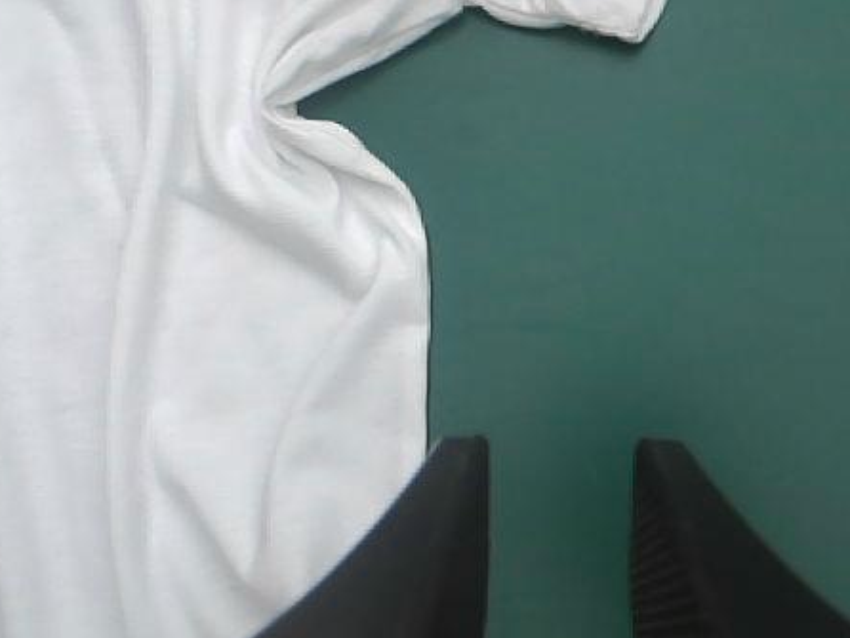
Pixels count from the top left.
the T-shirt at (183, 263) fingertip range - 247 mm
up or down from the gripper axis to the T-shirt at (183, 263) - down
